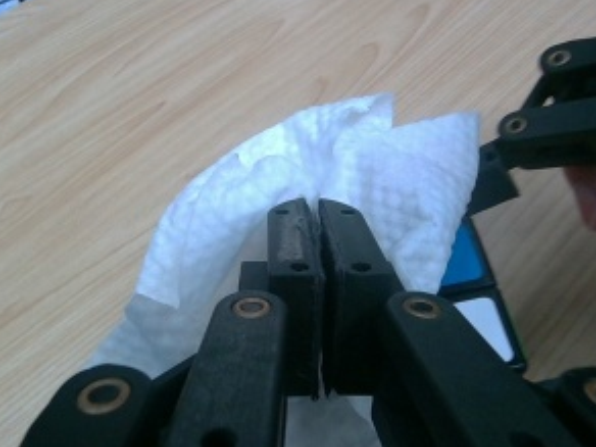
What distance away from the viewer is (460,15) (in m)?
0.28

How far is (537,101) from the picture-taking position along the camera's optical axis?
13.7cm

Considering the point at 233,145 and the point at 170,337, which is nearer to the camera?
the point at 170,337

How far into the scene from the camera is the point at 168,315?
0.12m

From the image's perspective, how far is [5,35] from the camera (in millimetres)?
312

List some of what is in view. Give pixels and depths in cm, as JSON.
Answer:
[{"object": "white wet wipe", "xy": [266, 192], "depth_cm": 10.4}]

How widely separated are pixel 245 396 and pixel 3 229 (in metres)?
0.22

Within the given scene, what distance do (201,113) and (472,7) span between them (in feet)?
0.59

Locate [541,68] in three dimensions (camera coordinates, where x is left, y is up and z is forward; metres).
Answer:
(-0.070, 0.045, 0.132)

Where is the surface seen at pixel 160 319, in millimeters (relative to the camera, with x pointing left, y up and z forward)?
(40, -27, 124)

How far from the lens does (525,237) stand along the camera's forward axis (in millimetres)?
195

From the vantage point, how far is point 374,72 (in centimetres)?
25.6

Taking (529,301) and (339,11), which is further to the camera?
(339,11)

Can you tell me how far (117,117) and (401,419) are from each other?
24.3 cm

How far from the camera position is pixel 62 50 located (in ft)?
0.97

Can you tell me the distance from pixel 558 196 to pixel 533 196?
0.01 meters

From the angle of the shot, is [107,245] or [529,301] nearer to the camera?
[529,301]

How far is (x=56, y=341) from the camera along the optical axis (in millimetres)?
185
